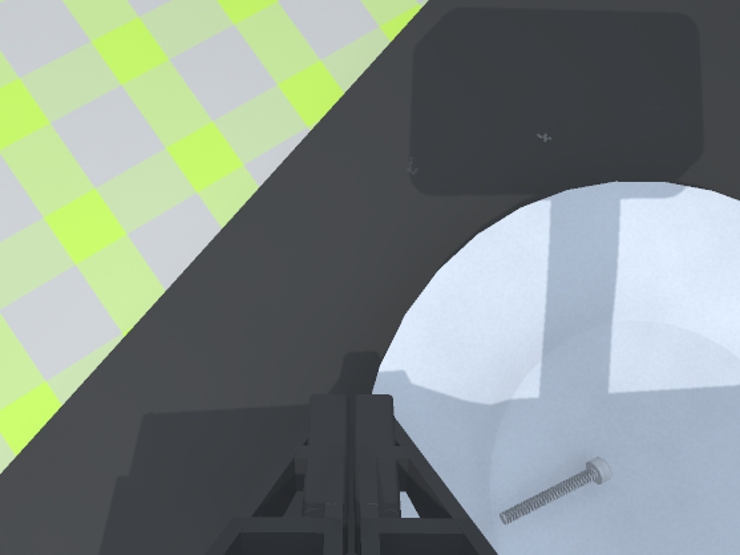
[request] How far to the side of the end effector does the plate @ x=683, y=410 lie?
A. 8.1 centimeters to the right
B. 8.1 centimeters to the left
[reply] A.
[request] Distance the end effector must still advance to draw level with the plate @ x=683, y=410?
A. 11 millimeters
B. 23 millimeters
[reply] B.
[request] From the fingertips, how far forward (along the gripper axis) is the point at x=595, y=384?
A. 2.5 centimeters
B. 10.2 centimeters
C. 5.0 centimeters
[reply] A.
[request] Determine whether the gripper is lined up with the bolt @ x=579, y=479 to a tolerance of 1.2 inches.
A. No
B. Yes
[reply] A.
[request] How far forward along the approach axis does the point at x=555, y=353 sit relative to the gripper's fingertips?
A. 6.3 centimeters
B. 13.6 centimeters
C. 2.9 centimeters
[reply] C.
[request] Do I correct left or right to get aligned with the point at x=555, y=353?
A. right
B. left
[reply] A.
